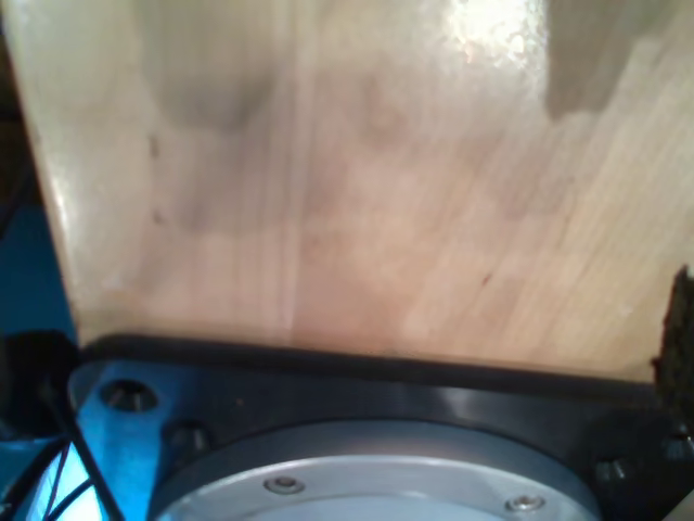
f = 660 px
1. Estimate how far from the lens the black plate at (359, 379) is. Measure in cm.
14 centimeters
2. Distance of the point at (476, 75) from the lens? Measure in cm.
10 centimeters
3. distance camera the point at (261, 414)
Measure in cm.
14 centimeters
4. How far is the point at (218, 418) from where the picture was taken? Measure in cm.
14 centimeters
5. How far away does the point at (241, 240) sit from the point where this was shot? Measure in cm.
12 centimeters
